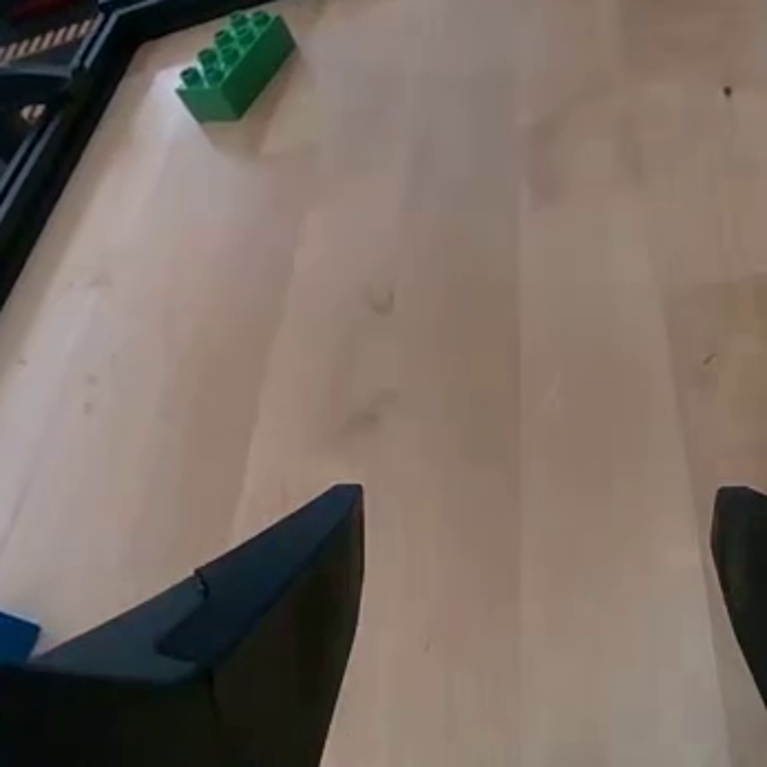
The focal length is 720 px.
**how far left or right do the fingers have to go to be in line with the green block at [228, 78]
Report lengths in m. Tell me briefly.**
Roughly 0.136 meters left.

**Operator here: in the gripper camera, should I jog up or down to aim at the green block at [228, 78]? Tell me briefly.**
Should be up.

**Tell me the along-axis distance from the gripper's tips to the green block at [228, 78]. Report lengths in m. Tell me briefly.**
0.295 meters.

